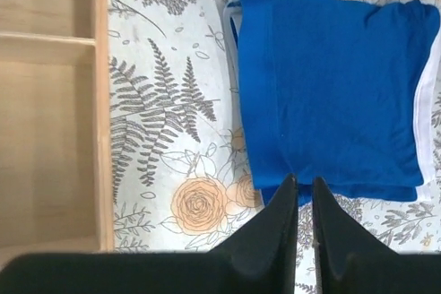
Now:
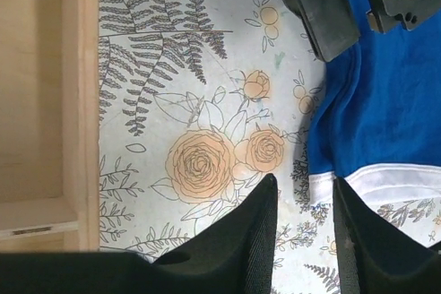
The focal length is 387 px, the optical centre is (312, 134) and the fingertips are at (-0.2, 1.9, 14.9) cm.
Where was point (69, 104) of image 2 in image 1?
[95, 169]
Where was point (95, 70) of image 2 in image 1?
[109, 146]
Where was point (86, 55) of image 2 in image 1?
[102, 139]
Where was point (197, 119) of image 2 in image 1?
[195, 170]
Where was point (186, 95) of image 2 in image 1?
[185, 152]
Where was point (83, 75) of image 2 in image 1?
[101, 152]
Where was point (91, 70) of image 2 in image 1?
[106, 147]
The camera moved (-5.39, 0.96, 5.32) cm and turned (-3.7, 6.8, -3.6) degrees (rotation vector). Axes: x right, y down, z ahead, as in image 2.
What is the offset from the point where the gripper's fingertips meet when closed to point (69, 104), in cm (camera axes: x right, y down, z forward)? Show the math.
In image 1: (95, 169)
Lens distortion: small
With the camera's turn undone = (95, 169) rotated by (3.7, -6.8, 3.6) degrees = (30, 129)
Parallax in x = 30 - 69 = -39 px
Pixels from centre = 30 - 312 = -282 px
Depth = (focal length * move right - pixels from centre * move ahead) / parallax = (387 * (-5.39) - (-282) * 5.32) / (-39) = (-2085.93 - (-1500.24)) / (-39) = -585.69 / (-39) = 15.0 cm
Right of the camera = (x - centre x) * depth / focal length = (69 - 312) * 15.0 / 387 = -9.4 cm
Down from the camera = (y - centre y) * depth / focal length = (104 - 134) * 15.0 / 387 = -1.2 cm
Offset = (right, down, depth) - fingertips = (-9.4, -1.2, 15.0) - (-0.2, 1.9, 14.9) = (-9.2, -3.1, 0.1) cm
Between the fingers? no
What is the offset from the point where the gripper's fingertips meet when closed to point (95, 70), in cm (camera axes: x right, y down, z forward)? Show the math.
In image 1: (109, 146)
Lens distortion: small
With the camera's turn undone = (109, 146) rotated by (3.7, -6.8, 3.6) degrees = (46, 106)
Parallax in x = 46 - 95 = -49 px
Pixels from centre = 46 - 312 = -266 px
Depth = (focal length * move right - pixels from centre * move ahead) / parallax = (387 * (-5.39) - (-266) * 5.32) / (-49) = (-2085.93 - (-1415.12)) / (-49) = -670.81 / (-49) = 13.7 cm
Right of the camera = (x - centre x) * depth / focal length = (95 - 312) * 13.7 / 387 = -7.7 cm
Down from the camera = (y - centre y) * depth / focal length = (70 - 134) * 13.7 / 387 = -2.3 cm
Offset = (right, down, depth) - fingertips = (-7.7, -2.3, 13.7) - (-0.2, 1.9, 14.9) = (-7.5, -4.2, -1.2) cm
Between the fingers? no
